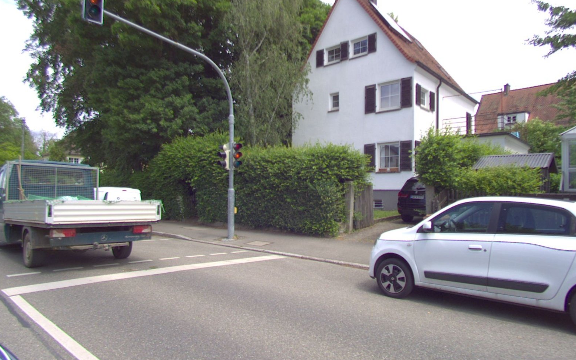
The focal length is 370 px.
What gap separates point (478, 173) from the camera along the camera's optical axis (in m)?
9.51

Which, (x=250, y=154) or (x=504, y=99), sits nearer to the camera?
(x=250, y=154)

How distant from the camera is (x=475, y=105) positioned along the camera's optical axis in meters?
22.9

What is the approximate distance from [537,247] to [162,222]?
587cm

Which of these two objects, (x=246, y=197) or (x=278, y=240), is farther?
(x=246, y=197)

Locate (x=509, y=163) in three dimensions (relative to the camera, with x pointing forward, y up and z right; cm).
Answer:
(977, 43, 603)

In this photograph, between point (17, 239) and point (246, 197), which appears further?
point (246, 197)

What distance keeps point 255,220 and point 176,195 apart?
18.9 ft

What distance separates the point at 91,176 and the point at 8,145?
77687 millimetres

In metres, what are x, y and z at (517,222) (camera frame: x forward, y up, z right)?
(5.57, -0.64, 3.57)

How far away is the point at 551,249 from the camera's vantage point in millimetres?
4150

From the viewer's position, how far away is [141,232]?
6.99 metres

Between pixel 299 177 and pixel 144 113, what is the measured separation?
920cm

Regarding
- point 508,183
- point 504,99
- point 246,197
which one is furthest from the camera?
point 504,99

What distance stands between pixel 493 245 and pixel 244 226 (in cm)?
1070

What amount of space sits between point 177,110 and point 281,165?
27.0ft

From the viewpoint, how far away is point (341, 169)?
1189 centimetres

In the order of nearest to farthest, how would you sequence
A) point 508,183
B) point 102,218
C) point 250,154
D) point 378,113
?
point 102,218 < point 508,183 < point 250,154 < point 378,113

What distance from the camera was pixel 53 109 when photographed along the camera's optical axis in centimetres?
2711

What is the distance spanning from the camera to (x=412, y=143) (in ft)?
53.3

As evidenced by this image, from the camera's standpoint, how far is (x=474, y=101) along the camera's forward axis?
73.0 feet

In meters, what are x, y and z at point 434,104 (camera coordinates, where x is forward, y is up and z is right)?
(18.04, 3.66, 7.31)

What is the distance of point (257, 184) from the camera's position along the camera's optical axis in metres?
13.6
